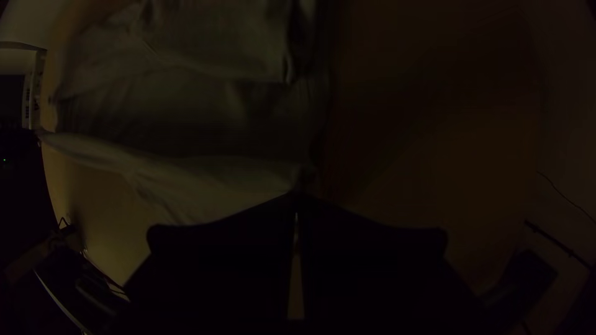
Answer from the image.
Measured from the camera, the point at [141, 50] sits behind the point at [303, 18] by 26 mm.
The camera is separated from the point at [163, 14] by 170 mm.
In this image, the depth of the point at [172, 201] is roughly 172 mm.
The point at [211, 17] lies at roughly 166 mm from the camera.
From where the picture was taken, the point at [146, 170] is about 172 mm away.
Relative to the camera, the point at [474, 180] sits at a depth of 165 mm.
